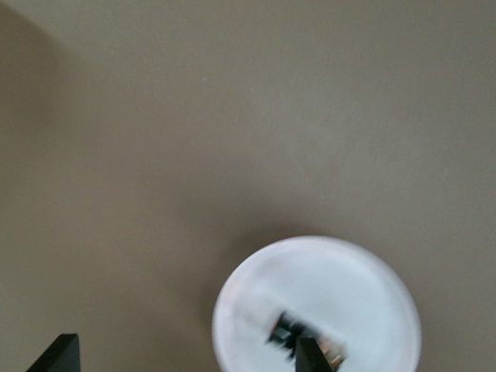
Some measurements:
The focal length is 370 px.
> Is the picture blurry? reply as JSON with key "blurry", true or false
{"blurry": true}
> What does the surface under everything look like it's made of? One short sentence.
It's a smooth, plain brownish-grey surface, but the material isn't clear.
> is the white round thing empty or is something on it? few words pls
something on it
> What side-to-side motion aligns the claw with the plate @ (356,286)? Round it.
Right: 14 centimeters
